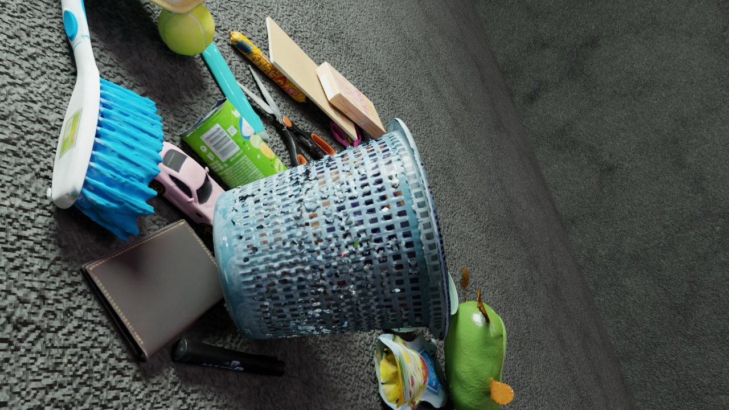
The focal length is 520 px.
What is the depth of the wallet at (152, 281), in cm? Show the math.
Endpoints: (110, 315), (210, 251)
Actual span ≈ 10.9 cm
Span in the image = √((210 - 110)² + (315 - 251)²) = 119 px
Distance = focal length · actual span / span in the image = 520 · 10.9 / 119 = 47.6 cm
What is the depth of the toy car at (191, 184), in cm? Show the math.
Endpoints: (162, 142), (224, 191)
Actual span ≈ 8.3 cm
Span in the image = √((224 - 162)² + (191 - 142)²) = 79 px
Distance = focal length · actual span / span in the image = 520 · 8.3 / 79 = 54.6 cm
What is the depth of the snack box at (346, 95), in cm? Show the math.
Endpoints: (316, 69), (386, 132)
Actual span ≈ 17.0 cm
Span in the image = √((386 - 316)² + (132 - 69)²) = 94 px
Distance = focal length · actual span / span in the image = 520 · 17.0 / 94 = 94.0 cm
